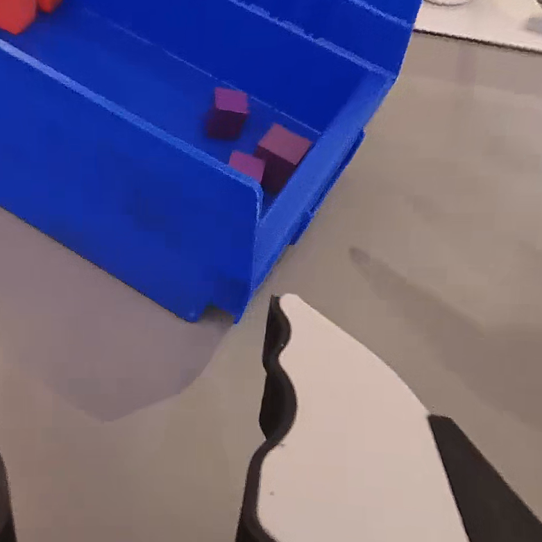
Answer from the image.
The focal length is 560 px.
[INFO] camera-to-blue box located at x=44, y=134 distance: 21.9 cm
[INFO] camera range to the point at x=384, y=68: 36.3 cm
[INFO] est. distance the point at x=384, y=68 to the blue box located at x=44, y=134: 21.5 cm
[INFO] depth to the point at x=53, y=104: 20.5 cm
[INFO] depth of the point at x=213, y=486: 22.4 cm
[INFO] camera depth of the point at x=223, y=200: 20.4 cm
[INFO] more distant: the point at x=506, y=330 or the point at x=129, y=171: The point at x=506, y=330
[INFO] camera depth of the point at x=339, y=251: 33.8 cm
